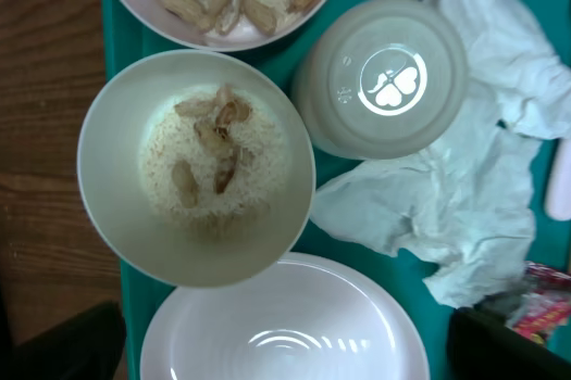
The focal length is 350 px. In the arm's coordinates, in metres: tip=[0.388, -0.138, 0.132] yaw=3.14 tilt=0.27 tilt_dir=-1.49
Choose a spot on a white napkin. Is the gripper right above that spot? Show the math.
White napkin: pixel (434, 202)
Going straight down, the gripper lands at: (288, 233)
Gap right in the image ≈ 0.081 m
Gap up in the image ≈ 0.011 m
Image right, in the arm's axes = (cos(yaw), sin(yaw)) = (cos(3.14), sin(3.14)) = (-1.000, 0.002)
Image up, in the arm's axes = (-sin(yaw), cos(yaw)) = (-0.002, -1.000)
Move = gap right * image right + gap up * image up = 0.081 * (-1.000, 0.002) + 0.011 * (-0.002, -1.000) = (-0.081, -0.011) m
Goal = tip + move = (0.388, -0.138) + (-0.081, -0.011) = (0.307, -0.149) m
Length of the move = sqrt((-0.081)^2 + (-0.011)^2) = 0.082 m
Lined up (within 0.02 m)? 0.082 >= 0.02, so no
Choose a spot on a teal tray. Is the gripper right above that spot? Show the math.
Teal tray: pixel (132, 42)
Going straight down, the gripper lands at: (288, 233)
Gap right in the image ≈ -0.092 m
Gap up in the image ≈ 0.099 m
Image right, in the arm's axes = (cos(yaw), sin(yaw)) = (cos(3.14), sin(3.14)) = (-1.000, 0.002)
Image up, in the arm's axes = (-sin(yaw), cos(yaw)) = (-0.002, -1.000)
Move = gap right * image right + gap up * image up = -0.092 * (-1.000, 0.002) + 0.099 * (-0.002, -1.000) = (0.092, -0.099) m
Goal = tip + move = (0.388, -0.138) + (0.092, -0.099) = (0.480, -0.237) m
Length of the move = sqrt(0.092^2 + (-0.099)^2) = 0.135 m
Lined up (within 0.02 m)? 0.135 >= 0.02, so no
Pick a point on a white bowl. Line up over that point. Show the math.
White bowl: pixel (185, 262)
Going straight down, the gripper lands at: (288, 233)
Gap right in the image ≈ -0.058 m
Gap up in the image ≈ -0.023 m
Image right, in the arm's axes = (cos(yaw), sin(yaw)) = (cos(3.14), sin(3.14)) = (-1.000, 0.002)
Image up, in the arm's axes = (-sin(yaw), cos(yaw)) = (-0.002, -1.000)
Move = gap right * image right + gap up * image up = -0.058 * (-1.000, 0.002) + (-0.023) * (-0.002, -1.000) = (0.058, 0.023) m
Goal = tip + move = (0.388, -0.138) + (0.058, 0.023) = (0.446, -0.115) m
Length of the move = sqrt(0.058^2 + 0.023^2) = 0.062 m
Already lined up (within 0.02 m)? 0.062 >= 0.02, so no
